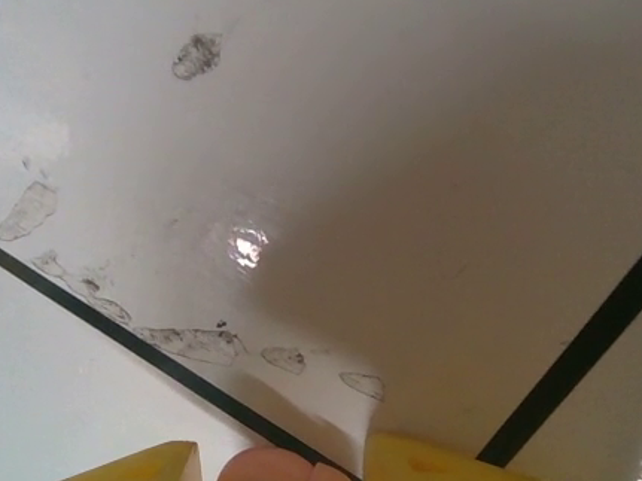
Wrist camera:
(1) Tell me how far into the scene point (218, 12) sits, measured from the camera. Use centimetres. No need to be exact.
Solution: 8 cm
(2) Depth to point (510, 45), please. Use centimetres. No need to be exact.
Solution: 7 cm
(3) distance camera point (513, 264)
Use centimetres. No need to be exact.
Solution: 8 cm
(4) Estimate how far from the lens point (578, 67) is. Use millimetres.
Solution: 66 mm
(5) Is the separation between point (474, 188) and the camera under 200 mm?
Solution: yes
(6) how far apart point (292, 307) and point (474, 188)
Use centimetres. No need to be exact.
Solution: 3 cm
